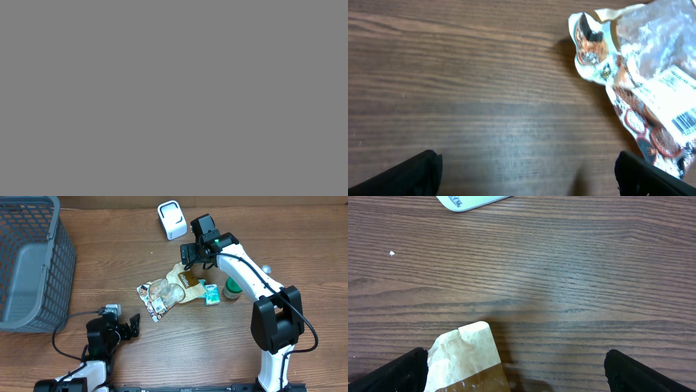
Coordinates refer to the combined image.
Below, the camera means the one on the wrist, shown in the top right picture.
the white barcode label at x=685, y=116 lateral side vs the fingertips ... Right
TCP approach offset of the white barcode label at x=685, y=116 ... 37 millimeters
